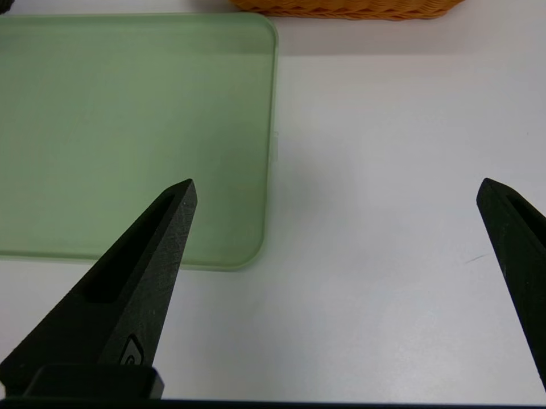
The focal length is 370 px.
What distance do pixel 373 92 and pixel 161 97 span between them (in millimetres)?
226

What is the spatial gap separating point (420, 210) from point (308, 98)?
0.16 meters

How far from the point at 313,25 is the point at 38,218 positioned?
0.36 m

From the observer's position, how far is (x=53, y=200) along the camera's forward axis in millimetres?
407

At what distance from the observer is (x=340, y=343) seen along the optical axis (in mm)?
337

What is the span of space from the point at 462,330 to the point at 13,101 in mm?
528

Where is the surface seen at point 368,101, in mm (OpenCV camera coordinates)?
(99, -106, 372)

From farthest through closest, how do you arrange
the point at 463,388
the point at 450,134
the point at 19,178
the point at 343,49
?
the point at 19,178 > the point at 343,49 > the point at 450,134 > the point at 463,388

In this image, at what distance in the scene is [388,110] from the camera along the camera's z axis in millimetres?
368

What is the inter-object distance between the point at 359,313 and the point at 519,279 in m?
0.26

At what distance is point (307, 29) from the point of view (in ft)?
1.30

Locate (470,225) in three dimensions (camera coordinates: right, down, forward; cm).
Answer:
(18.8, 2.0, 33.5)

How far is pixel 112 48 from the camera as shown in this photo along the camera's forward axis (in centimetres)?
42.7

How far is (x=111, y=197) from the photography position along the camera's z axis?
0.40 metres

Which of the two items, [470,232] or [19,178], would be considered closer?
[470,232]

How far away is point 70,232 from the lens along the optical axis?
1.306ft

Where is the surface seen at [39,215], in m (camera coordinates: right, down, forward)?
(-0.244, 0.012, 0.407)

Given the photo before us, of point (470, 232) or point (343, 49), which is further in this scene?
point (343, 49)

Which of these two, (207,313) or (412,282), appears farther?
(207,313)

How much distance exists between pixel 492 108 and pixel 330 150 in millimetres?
167

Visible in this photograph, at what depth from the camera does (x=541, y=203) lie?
0.33 metres

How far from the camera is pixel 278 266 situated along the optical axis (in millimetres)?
359

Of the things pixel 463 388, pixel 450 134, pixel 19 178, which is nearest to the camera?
pixel 463 388
